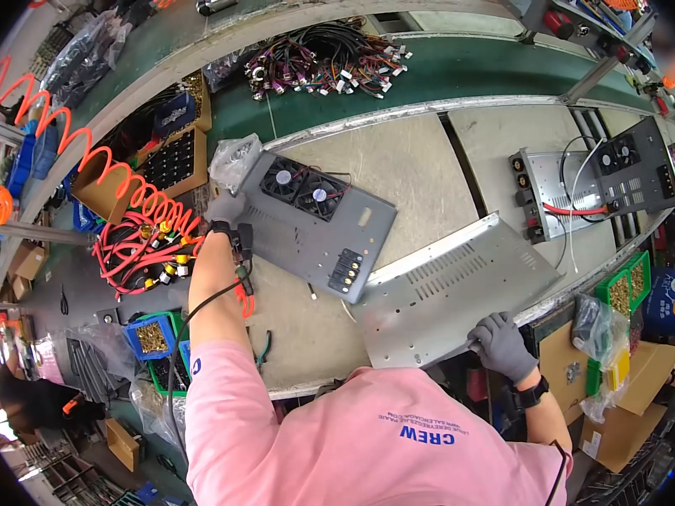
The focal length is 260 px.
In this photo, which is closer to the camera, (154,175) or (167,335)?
(167,335)

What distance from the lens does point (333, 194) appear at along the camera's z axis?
59.3cm

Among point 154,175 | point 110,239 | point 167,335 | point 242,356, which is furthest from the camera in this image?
point 110,239

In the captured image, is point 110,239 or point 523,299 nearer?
point 523,299

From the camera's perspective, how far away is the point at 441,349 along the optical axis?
42.0 centimetres

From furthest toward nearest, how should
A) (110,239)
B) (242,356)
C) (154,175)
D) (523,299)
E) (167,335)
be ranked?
(110,239) → (154,175) → (167,335) → (523,299) → (242,356)

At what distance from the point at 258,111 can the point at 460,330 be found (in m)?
0.77

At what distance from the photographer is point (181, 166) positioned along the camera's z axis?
0.60m

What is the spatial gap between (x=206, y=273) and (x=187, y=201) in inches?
17.18

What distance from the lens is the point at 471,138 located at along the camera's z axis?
60.8 cm

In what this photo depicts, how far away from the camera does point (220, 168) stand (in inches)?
23.35

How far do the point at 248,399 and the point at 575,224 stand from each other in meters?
0.95

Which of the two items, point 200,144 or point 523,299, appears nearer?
point 523,299

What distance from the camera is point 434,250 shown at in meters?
0.59

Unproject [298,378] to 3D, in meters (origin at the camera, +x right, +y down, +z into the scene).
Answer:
(-0.100, 0.321, 0.602)

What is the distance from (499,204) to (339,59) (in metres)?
0.59

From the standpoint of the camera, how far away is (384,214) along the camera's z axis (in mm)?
598

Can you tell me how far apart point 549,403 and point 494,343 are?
0.16 metres

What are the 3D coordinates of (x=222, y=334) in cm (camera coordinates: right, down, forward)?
(-13.0, 9.2, 26.1)

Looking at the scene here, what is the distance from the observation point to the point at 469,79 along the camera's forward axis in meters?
0.61

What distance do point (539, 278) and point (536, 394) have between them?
250mm

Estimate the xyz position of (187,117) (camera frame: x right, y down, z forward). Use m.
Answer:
(-0.437, -0.389, 0.581)

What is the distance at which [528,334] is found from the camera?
568 mm
